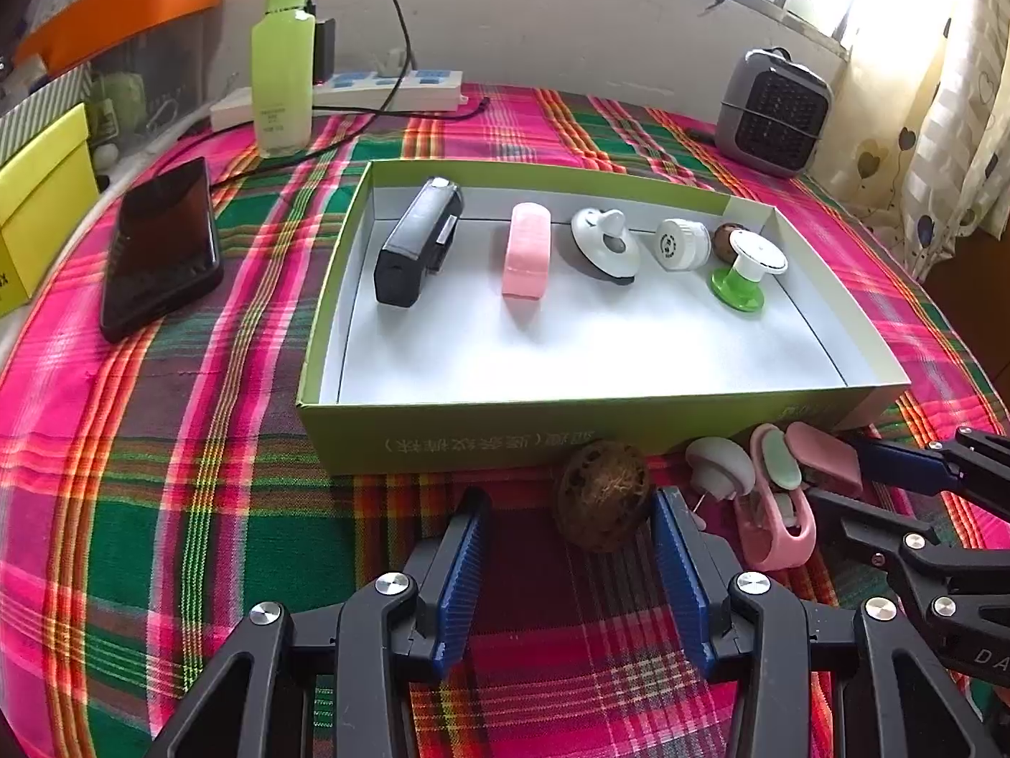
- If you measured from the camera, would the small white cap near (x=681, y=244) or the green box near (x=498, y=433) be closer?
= green box
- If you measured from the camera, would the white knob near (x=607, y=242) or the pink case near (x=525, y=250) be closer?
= pink case
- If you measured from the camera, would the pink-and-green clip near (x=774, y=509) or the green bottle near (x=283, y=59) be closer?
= pink-and-green clip
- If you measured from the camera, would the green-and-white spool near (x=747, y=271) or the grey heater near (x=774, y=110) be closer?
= green-and-white spool
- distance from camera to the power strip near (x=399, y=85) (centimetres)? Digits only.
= 30.6
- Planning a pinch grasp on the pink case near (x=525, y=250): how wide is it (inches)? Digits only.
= 0.7
